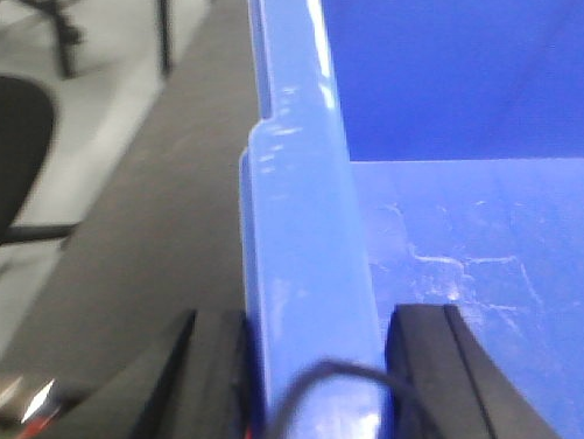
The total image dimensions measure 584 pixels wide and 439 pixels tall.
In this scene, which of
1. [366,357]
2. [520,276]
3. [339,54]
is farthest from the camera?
[520,276]

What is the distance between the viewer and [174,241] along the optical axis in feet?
1.74

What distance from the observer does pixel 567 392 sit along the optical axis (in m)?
0.28

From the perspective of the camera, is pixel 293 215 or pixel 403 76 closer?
pixel 293 215

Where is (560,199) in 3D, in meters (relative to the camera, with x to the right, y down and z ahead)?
(0.158, -0.012, 0.336)

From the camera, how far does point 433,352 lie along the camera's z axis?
0.09 meters

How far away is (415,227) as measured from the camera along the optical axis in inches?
12.64

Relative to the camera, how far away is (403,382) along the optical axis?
3.50 inches

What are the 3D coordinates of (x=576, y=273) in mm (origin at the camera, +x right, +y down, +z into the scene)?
(155, 29, 314)

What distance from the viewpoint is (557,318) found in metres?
0.30

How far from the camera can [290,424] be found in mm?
90

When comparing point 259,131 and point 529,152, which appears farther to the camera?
point 529,152

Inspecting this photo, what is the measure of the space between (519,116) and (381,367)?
0.26 metres

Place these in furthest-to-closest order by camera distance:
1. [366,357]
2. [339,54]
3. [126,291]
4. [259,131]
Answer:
1. [126,291]
2. [339,54]
3. [259,131]
4. [366,357]

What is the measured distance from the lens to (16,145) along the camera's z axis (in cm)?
97.1

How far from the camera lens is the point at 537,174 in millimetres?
343

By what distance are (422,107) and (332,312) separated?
0.22 m

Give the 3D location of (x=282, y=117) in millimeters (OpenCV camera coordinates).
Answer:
(-2, -22, 122)

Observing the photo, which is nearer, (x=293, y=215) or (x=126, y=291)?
(x=293, y=215)

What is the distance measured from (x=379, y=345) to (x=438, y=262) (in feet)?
0.72

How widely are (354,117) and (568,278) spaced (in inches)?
5.72

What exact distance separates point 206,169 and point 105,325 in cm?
17.4

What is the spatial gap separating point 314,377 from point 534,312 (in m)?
0.24
